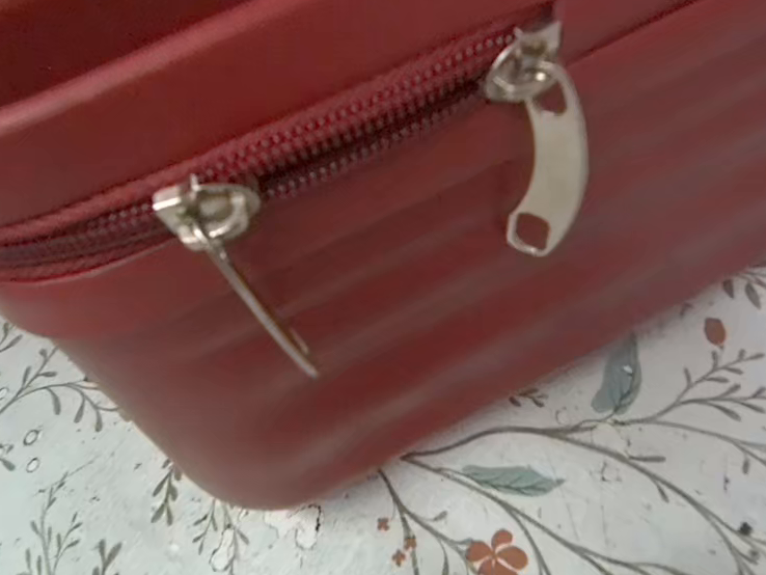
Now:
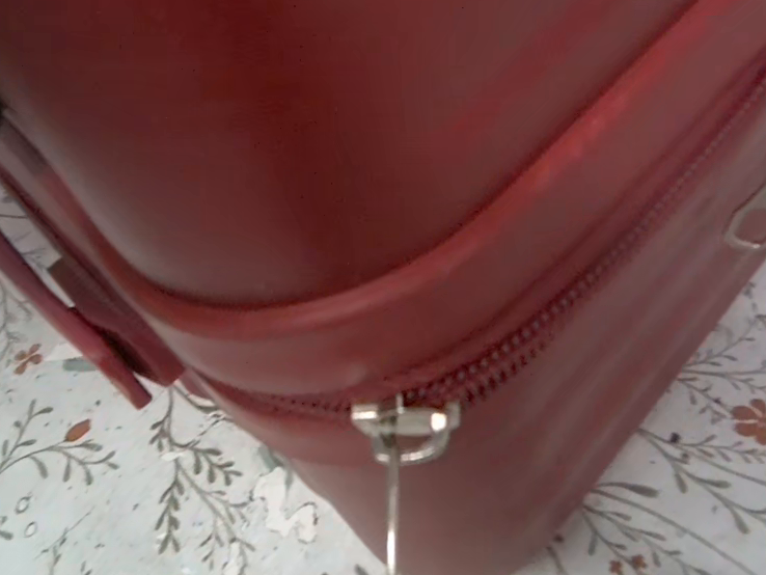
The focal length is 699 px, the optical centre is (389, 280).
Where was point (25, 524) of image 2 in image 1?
[29, 458]
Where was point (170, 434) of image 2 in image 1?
hidden
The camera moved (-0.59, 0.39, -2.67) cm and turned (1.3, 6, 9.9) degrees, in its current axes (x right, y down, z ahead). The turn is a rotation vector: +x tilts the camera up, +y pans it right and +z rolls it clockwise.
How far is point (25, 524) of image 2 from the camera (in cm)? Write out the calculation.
In image 1: (29, 458)
Lens distortion: small, but non-square pixels can throw off triangulation
Depth ~ 26.4 cm
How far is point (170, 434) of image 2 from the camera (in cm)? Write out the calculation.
In image 1: hidden, so can't triangulate
Depth ~ 27.0 cm
